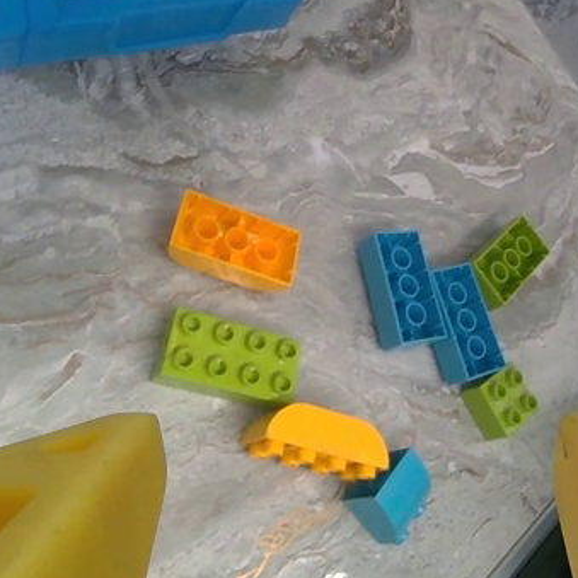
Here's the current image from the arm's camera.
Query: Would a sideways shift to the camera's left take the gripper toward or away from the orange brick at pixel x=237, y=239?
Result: toward
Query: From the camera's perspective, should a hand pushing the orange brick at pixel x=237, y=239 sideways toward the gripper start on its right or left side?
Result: left
